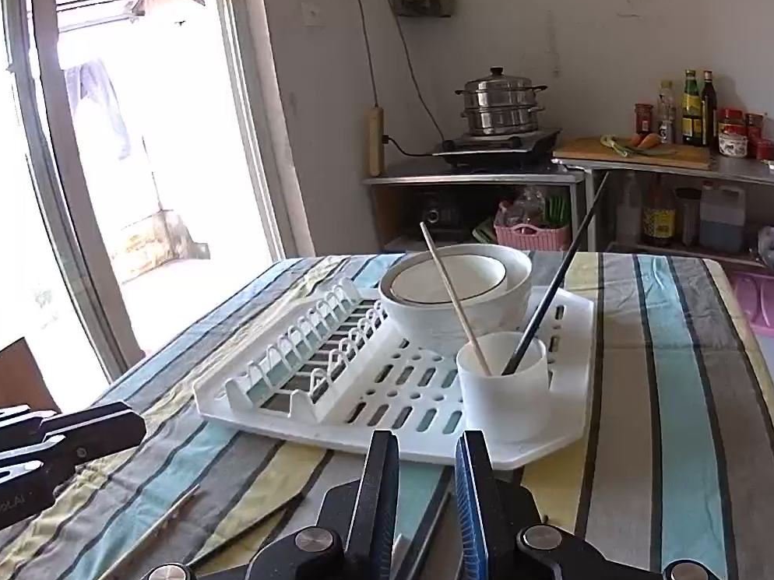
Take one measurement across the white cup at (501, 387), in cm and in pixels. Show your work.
Real span: about 6.4 cm
Opposite edges: (462, 392), (548, 382)
Apparent span = sqrt((548 - 462)^2 + (392 - 382)^2) = 87 px
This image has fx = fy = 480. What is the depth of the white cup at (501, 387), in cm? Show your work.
Distance from the camera = focal length * real span / apparent span = 480 * 6.4 / 87 = 35.3 cm
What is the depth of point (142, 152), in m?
2.550
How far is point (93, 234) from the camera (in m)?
0.943
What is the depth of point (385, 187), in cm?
163.0
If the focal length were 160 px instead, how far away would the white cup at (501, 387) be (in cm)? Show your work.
Distance from the camera = focal length * real span / apparent span = 160 * 6.4 / 87 = 11.8 cm
